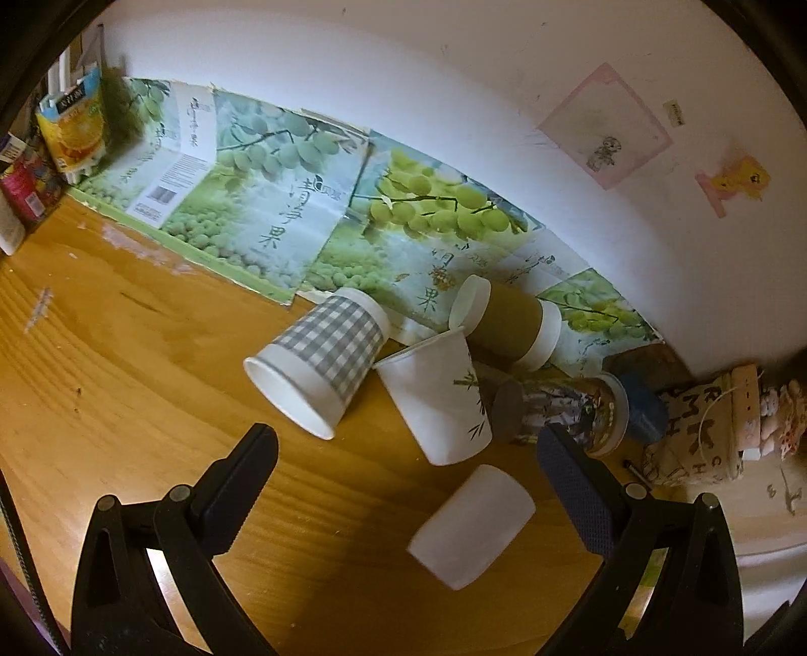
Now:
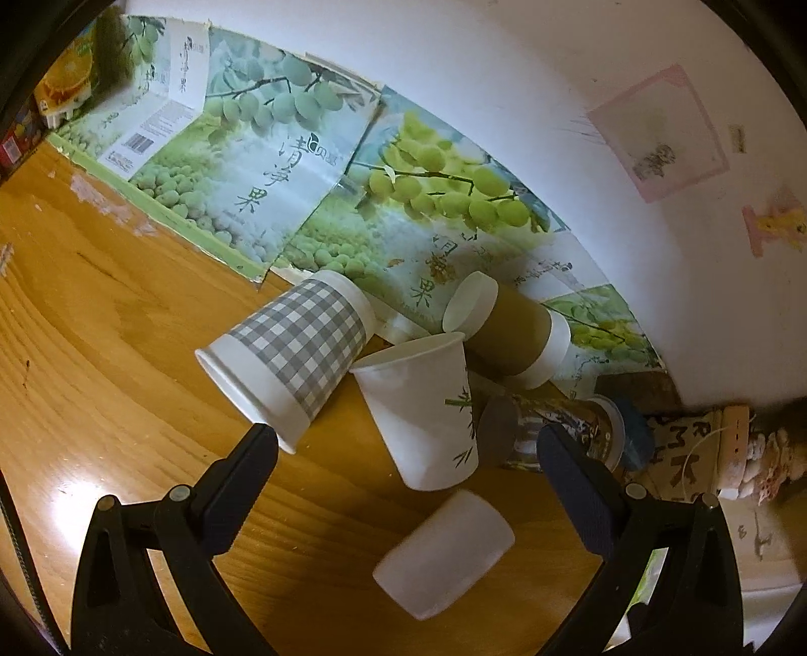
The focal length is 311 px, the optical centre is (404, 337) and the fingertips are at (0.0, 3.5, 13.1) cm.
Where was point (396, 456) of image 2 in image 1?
[420, 439]
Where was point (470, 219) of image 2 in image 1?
[460, 231]
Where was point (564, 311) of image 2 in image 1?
[557, 300]
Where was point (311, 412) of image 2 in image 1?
[344, 399]
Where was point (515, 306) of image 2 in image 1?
[509, 300]
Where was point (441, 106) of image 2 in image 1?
[419, 140]
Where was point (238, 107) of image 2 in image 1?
[248, 157]
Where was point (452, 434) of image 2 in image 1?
[466, 414]
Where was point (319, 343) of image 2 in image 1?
[345, 343]
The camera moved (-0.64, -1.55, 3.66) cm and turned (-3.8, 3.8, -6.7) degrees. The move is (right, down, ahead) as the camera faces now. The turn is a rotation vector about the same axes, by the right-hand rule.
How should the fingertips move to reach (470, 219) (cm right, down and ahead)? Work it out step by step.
In image 1: (460, 231)
Lens distortion: small
Without the rotation = (460, 231) rotated by (3.8, -3.8, 6.7) degrees = (453, 215)
Parallax in x = 453 - 470 = -17 px
Pixels from centre = 453 - 404 = 49 px
Depth = (focal length · move right - pixels from centre · move ahead) / parallax = (311 · (-0.64) - 49 · 3.66) / (-17) = (-199.04 - 179.34) / (-17) = -378.38 / (-17) = 22.3 cm
Right of the camera ≈ 5.0 cm
Down from the camera ≈ -9.0 cm
From the fingertips = (right, down, depth) - fingertips = (5.0, -9.0, 22.3) - (0.0, 3.5, 13.1) = (5.0, -12.5, 9.2) cm
Between the fingers? no
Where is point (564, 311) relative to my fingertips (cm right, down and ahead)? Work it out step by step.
In image 1: (557, 300)
Lens distortion: large, but it mostly cancels out here
Without the rotation = (557, 300) rotated by (3.8, -3.8, 6.7) degrees = (538, 297)
Parallax in x = 538 - 564 = -26 px
Pixels from centre = 538 - 404 = 134 px
Depth = (focal length · move right - pixels from centre · move ahead) / parallax = (311 · (-0.64) - 134 · 3.66) / (-26) = (-199.04 - 490.44) / (-26) = -689.48 / (-26) = 26.5 cm
Right of the camera ≈ 15.0 cm
Down from the camera ≈ -2.4 cm
From the fingertips = (right, down, depth) - fingertips = (15.0, -2.4, 26.5) - (0.0, 3.5, 13.1) = (15.0, -5.9, 13.4) cm
Between the fingers? no
